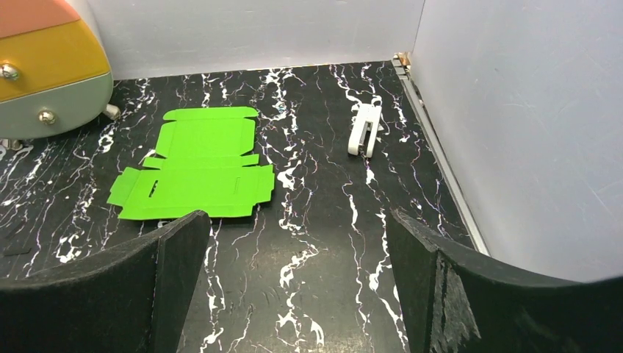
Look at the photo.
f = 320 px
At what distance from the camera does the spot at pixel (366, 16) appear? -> Its depth is about 61.1cm.
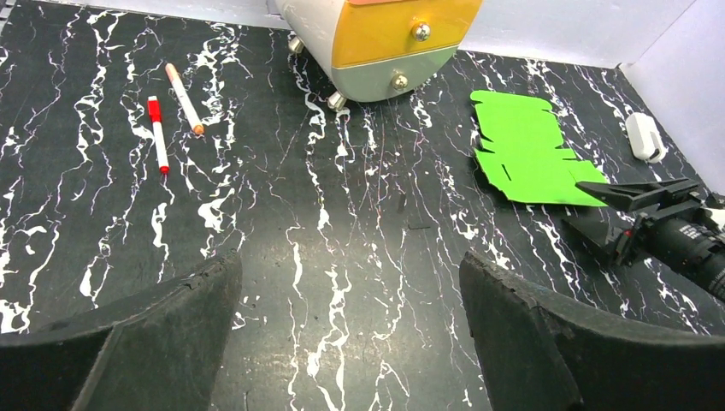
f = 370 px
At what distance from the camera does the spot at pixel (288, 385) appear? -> Its depth is about 33.9cm.
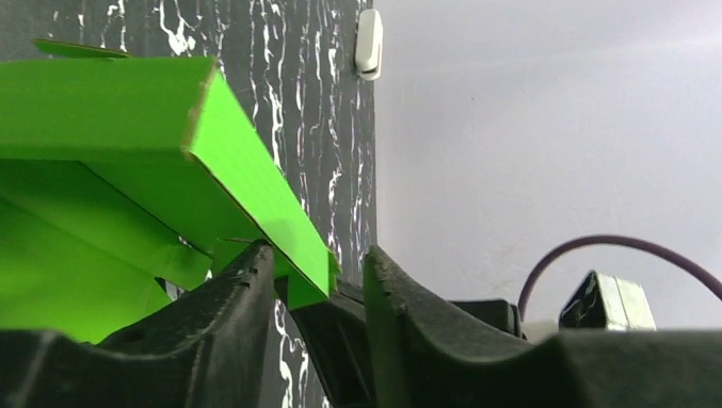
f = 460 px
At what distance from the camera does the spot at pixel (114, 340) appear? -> Its depth is about 7.2cm.
